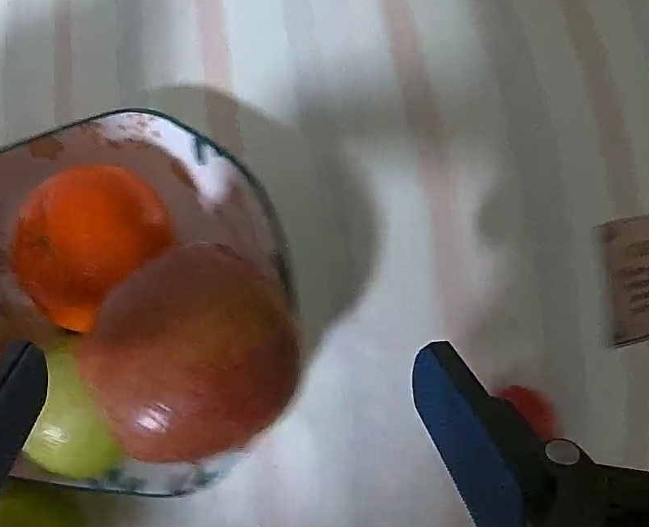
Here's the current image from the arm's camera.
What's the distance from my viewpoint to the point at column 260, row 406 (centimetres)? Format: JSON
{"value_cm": 12.7}
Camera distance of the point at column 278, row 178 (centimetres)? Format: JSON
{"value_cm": 19.6}
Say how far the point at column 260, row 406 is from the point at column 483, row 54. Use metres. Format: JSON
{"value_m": 0.153}
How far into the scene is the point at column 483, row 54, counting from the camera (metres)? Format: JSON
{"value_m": 0.182}
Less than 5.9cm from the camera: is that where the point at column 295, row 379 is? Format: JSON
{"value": false}
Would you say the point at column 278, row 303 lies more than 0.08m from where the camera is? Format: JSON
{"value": true}
